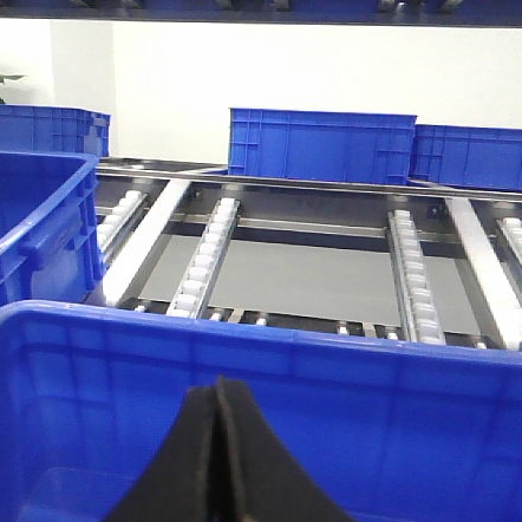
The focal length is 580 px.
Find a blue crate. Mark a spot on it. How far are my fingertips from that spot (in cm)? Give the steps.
Where the fingertips would meet: at (217, 428), depth ≈ 11.7 cm
Blue crate: at (292, 144), depth ≈ 120.8 cm
Forward = object depth - fingertip depth = 120.8 - 11.7 = 109.1 cm
Right of the fingertips ≈ 16.3 cm
Down from the fingertips ≈ -29.5 cm
Total distance = sqrt(forward^2 + right^2 + down^2) = sqrt(109.1^2 + 16.3^2 + (-29.5)^2) = 114.2 cm
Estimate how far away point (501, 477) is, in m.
0.392
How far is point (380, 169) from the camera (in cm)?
119.1
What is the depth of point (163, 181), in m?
0.978
